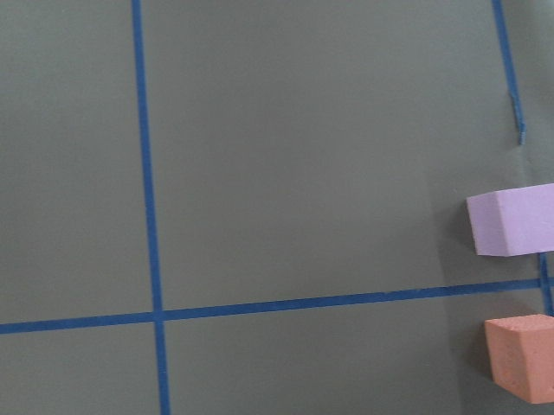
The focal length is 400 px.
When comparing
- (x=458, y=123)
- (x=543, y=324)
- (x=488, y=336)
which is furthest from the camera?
(x=458, y=123)

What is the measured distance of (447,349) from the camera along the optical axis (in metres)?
0.410

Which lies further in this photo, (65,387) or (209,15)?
(209,15)

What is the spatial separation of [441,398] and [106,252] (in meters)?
0.373

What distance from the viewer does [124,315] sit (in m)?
0.414

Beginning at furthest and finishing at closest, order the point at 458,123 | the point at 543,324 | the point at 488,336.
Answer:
the point at 458,123
the point at 488,336
the point at 543,324

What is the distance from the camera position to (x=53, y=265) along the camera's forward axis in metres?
0.418

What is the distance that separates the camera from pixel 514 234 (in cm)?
36.2

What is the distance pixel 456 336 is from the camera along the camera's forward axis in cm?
41.1

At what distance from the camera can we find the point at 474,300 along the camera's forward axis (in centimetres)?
41.5

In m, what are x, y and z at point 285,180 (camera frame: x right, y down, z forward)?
(0.008, -0.032, 0.427)

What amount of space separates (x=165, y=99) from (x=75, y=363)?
29.0 cm

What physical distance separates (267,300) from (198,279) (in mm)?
75

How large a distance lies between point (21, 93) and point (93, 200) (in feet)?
0.475

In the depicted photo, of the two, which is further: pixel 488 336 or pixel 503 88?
pixel 503 88

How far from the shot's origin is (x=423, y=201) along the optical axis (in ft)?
1.393

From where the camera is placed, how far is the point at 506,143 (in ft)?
1.413

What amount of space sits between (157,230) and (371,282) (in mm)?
230

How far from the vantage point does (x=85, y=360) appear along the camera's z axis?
409 millimetres

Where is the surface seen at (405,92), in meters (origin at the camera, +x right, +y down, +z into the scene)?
(0.139, -0.128, 0.436)

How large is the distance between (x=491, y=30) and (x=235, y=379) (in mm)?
466

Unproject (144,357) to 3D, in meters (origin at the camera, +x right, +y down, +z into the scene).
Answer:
(-0.135, 0.150, 0.409)
